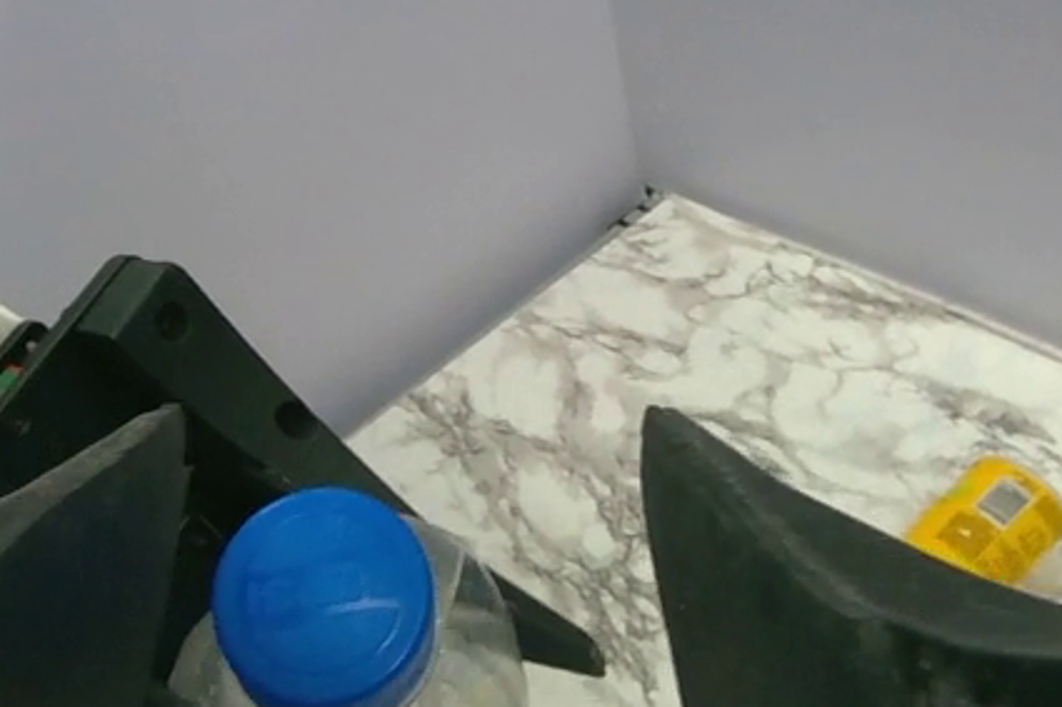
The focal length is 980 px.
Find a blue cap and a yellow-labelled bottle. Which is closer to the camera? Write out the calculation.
Blue cap: at (326, 575), depth ≈ 12.6 cm
Yellow-labelled bottle: at (998, 523), depth ≈ 59.9 cm
Depths: 12.6 < 59.9
Closer: blue cap
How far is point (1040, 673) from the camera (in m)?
0.047
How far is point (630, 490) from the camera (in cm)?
77.4
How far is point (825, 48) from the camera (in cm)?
77.6
